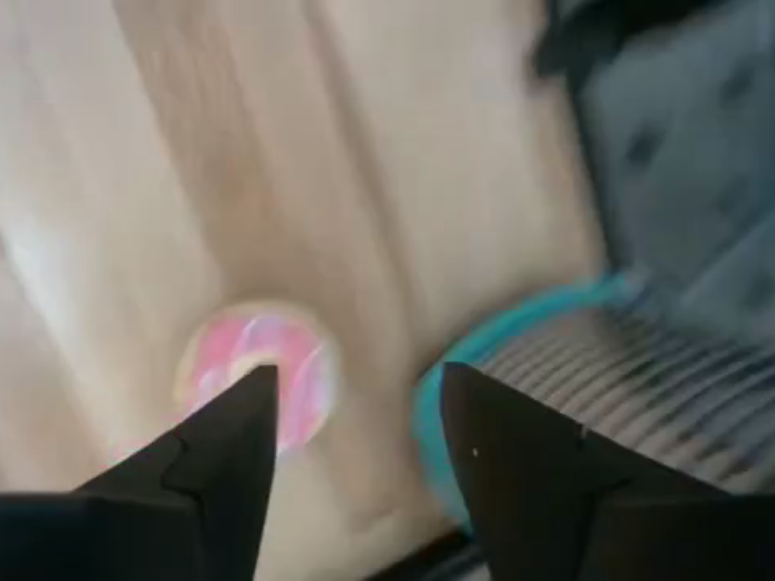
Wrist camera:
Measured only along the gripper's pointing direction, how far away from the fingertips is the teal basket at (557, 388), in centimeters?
14.9 cm
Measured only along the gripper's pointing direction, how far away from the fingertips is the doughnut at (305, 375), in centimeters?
14.1 cm
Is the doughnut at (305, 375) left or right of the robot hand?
left
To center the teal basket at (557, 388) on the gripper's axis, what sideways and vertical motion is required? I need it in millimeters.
right by 117 mm / down by 86 mm
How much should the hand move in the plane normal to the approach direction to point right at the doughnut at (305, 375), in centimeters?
left by 1.7 cm / down by 7.4 cm
